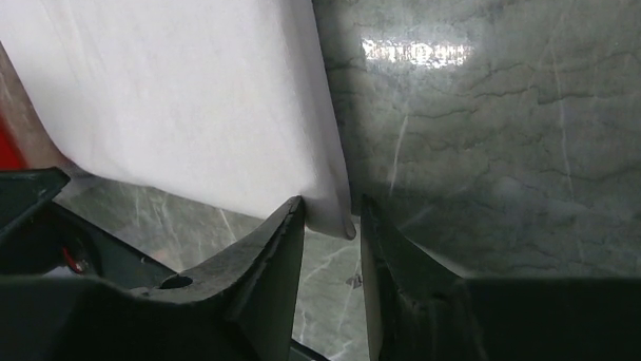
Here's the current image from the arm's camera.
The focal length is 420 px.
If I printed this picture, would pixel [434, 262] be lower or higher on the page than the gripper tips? lower
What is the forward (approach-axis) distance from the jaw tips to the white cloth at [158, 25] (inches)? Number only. 2.1
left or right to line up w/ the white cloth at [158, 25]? left
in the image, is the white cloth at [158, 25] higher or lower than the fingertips higher
